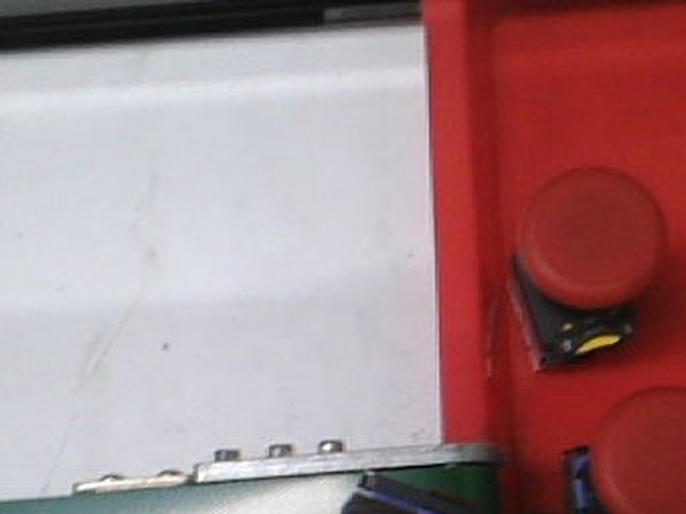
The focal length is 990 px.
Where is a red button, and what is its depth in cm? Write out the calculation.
Location: (593, 237)
Endpoints: (519, 237), (666, 237)
Size in pixels = 666 - 519 = 147 px
Actual size ~ 3.7 cm
Distance = focal length * actual size / size in pixels = 990 * 3.7 / 147 = 24.9 cm
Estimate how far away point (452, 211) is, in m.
0.313
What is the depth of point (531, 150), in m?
0.346
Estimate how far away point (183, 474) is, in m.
0.260
